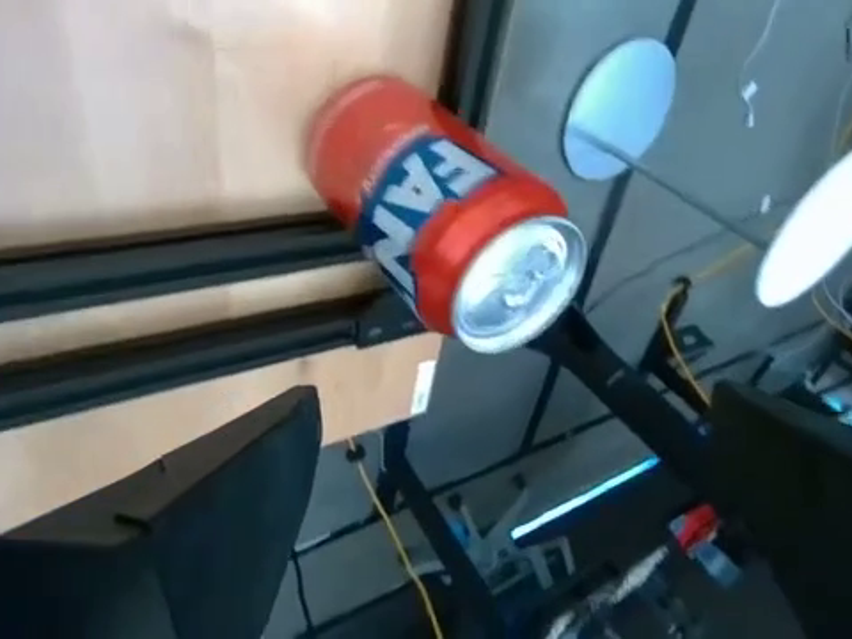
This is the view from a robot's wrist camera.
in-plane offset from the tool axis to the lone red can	Left 1.6 centimeters; up 0.7 centimeters.
